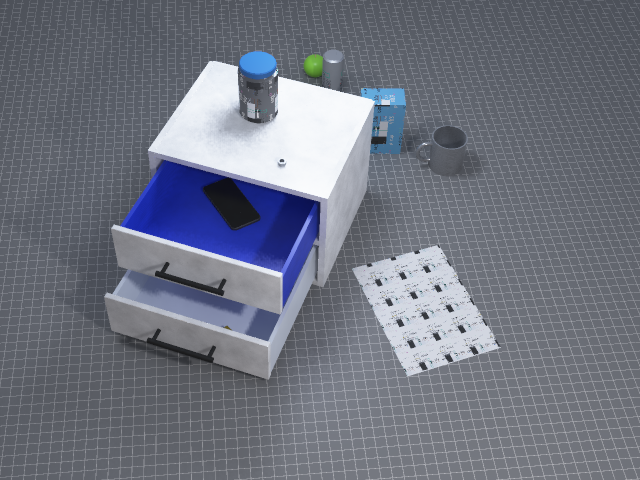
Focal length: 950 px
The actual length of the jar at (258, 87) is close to fourteen centimetres.
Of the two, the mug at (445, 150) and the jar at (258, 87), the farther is the mug.
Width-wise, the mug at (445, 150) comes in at eleven centimetres.
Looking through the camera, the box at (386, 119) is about two hundred twenty-five centimetres away.
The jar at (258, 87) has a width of eight centimetres.
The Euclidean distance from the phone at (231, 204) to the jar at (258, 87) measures twenty-five centimetres.
